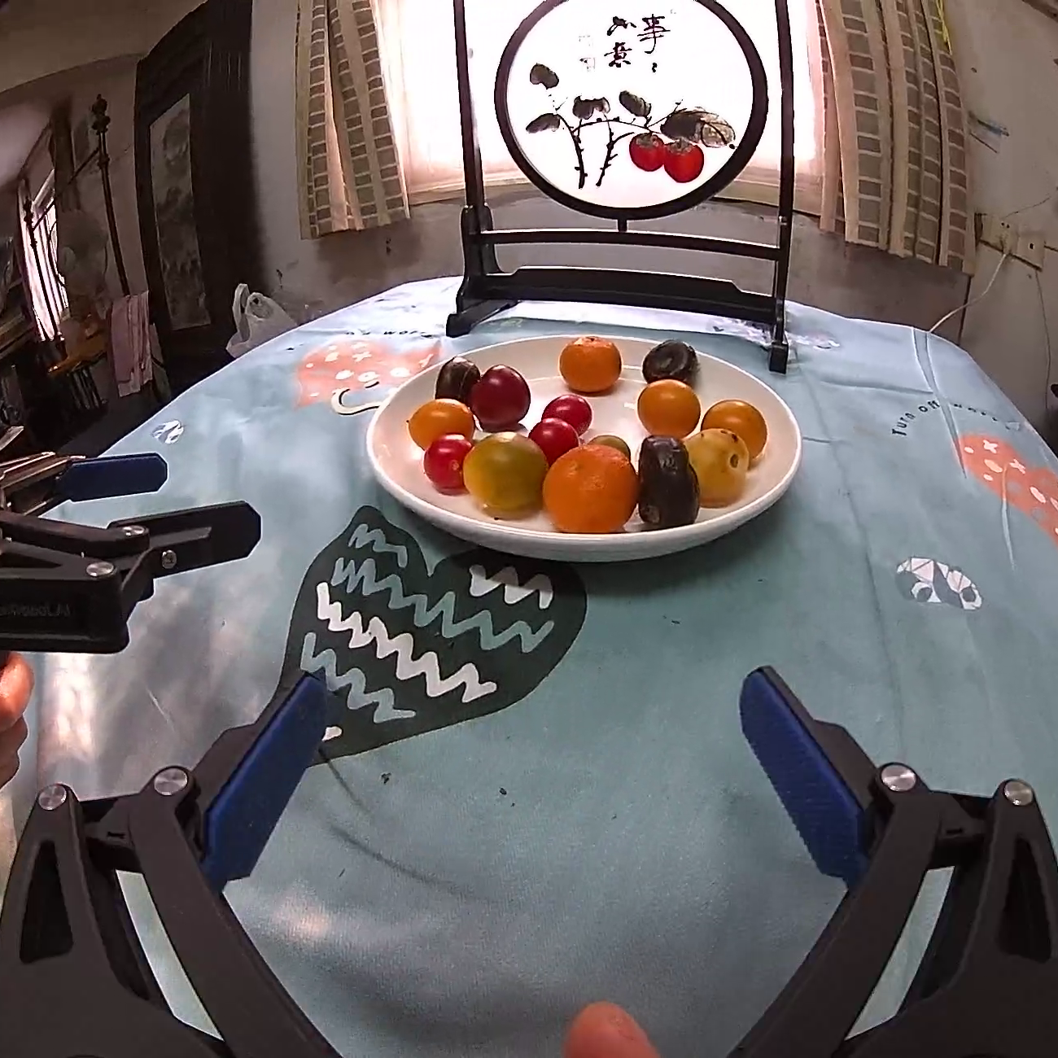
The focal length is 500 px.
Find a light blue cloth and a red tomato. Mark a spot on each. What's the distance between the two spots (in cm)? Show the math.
Light blue cloth: pixel (454, 887), depth ≈ 12.4 cm
Red tomato: pixel (445, 456), depth ≈ 25.7 cm
Difference in the image plane ≈ 15.0 cm
Depth difference = 25.7 − 12.4 = 13.3 cm
Distance = √(difference in the image plane² + depth difference²) = √(15.0² + 13.3²) = 20.0 cm
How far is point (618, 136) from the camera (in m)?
0.389
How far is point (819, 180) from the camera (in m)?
0.727
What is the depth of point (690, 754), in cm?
15.4
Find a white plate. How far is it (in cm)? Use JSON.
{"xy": [784, 461], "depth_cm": 24.0}
